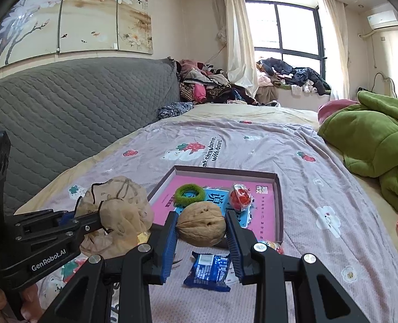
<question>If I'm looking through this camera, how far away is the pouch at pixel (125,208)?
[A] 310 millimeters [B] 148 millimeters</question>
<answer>[B] 148 millimeters</answer>
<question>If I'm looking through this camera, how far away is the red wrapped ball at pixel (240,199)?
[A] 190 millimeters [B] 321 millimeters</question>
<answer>[B] 321 millimeters</answer>
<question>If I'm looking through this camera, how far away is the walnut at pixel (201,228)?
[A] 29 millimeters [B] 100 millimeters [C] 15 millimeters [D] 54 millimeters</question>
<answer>[B] 100 millimeters</answer>
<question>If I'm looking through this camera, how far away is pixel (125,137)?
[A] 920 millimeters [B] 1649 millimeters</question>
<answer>[A] 920 millimeters</answer>
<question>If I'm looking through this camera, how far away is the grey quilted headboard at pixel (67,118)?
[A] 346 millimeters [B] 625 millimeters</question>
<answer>[B] 625 millimeters</answer>
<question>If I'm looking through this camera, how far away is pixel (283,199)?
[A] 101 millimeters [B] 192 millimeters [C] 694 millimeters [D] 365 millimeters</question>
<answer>[D] 365 millimeters</answer>
